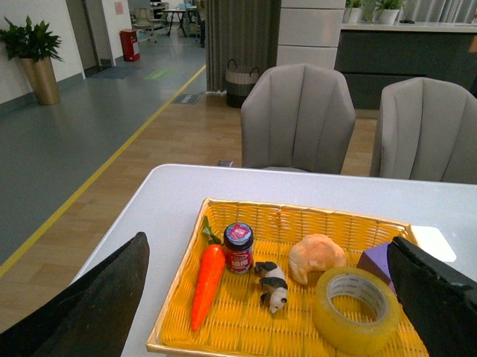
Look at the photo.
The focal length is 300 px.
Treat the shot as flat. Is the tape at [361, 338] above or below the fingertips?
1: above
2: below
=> 2: below
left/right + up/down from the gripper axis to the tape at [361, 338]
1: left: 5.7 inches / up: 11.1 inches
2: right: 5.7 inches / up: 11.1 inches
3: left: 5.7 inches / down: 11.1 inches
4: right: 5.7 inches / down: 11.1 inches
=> 4: right: 5.7 inches / down: 11.1 inches
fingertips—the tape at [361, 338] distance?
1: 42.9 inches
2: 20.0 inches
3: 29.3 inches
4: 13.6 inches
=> 4: 13.6 inches
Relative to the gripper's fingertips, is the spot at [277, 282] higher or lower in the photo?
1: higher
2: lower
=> 2: lower
